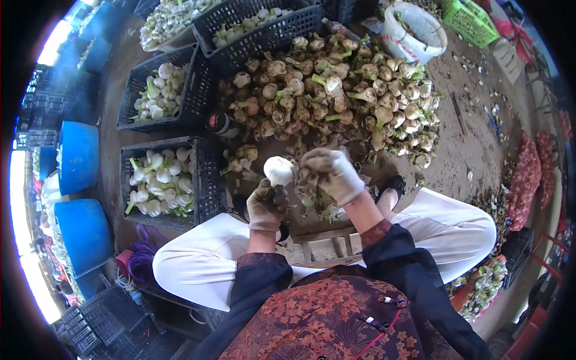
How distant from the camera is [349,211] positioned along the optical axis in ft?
1.150

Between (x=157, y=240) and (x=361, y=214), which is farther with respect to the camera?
(x=157, y=240)

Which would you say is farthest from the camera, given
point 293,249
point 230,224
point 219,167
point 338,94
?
point 293,249

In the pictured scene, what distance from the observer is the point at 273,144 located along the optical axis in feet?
2.180

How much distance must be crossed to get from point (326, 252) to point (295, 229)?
163 millimetres

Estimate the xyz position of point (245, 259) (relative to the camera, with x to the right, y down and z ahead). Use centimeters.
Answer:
(-11.1, 16.5, 37.1)

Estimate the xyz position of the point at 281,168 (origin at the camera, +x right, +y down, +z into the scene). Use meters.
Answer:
(-0.027, -0.030, 0.359)

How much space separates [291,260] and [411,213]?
496 millimetres

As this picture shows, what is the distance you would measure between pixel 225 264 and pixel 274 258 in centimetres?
12.0

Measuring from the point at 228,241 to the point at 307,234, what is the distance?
1.058 ft

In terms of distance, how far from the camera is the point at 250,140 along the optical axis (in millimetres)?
661

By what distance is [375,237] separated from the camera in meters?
0.315

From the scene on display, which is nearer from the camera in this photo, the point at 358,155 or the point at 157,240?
the point at 358,155

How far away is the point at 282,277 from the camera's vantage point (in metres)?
0.378

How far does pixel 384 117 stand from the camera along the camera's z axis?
50.7 cm

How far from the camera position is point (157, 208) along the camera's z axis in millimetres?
574

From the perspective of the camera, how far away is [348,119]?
1.799 feet

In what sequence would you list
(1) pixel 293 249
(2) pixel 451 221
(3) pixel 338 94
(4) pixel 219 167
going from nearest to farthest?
(2) pixel 451 221
(3) pixel 338 94
(4) pixel 219 167
(1) pixel 293 249

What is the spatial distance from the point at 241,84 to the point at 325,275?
675 millimetres

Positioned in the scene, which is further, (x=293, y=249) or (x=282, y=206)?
(x=293, y=249)

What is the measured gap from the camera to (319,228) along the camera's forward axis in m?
0.681

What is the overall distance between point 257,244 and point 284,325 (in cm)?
20.2

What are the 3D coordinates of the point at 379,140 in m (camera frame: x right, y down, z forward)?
(0.281, -0.146, 0.572)
